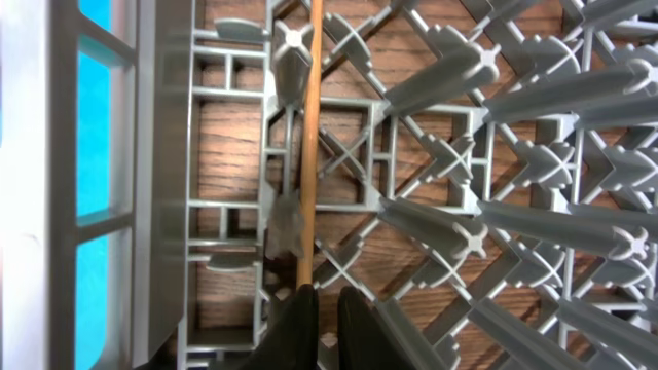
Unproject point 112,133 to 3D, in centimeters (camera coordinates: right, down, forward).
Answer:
(-7.1, -1.7, 11.0)

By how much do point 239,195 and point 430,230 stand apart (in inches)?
4.04

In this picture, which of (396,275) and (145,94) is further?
(396,275)

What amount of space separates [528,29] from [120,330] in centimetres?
24.0

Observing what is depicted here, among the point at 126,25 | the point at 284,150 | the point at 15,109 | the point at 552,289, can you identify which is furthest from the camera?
the point at 552,289

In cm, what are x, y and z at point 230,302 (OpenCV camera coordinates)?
(-5.0, 6.3, 17.6)

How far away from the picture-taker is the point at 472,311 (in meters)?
0.174

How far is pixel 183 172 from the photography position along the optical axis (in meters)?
0.149

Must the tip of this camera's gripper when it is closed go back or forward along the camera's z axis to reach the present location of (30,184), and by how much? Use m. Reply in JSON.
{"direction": "back", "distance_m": 0.024}

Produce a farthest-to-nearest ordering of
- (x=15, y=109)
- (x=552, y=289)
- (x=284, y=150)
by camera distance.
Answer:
(x=552, y=289)
(x=284, y=150)
(x=15, y=109)

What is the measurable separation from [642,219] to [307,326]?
0.164m

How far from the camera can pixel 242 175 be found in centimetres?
17.4

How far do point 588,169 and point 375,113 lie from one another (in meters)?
0.126

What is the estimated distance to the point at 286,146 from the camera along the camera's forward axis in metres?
0.159

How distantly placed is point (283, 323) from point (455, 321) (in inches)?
5.53

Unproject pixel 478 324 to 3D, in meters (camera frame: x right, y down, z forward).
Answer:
(0.077, 0.071, 0.168)

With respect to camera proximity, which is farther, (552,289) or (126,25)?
(552,289)

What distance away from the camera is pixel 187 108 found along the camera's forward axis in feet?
0.494

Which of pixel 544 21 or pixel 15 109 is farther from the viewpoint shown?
pixel 544 21

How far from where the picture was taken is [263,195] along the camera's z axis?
0.159 metres

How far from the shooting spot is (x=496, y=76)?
9.1cm

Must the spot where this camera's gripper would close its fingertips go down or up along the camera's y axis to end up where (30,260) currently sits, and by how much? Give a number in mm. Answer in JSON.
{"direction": "up", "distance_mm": 18}

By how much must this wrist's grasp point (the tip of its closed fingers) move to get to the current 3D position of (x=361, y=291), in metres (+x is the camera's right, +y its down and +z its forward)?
(0.018, 0.020, 0.074)

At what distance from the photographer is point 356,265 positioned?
18.4 cm

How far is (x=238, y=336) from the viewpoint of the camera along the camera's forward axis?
0.169 meters

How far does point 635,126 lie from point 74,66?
26.4 centimetres

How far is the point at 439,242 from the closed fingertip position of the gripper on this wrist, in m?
0.041
